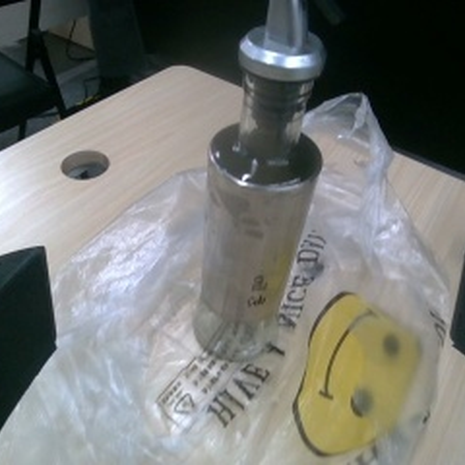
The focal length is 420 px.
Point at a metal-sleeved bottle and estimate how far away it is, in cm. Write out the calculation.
Pixel: (264, 155)
Edge pixels: (208, 176), (315, 185)
Size in the image = √((315 - 208)² + (185 - 176)²) = 107 px
Physical size ≈ 5.0 cm
Depth = focal length × physical size / size in the image = 420 × 5.0 / 107 = 19.6 cm
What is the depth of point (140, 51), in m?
1.480
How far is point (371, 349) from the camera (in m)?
0.278
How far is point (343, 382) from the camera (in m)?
0.261
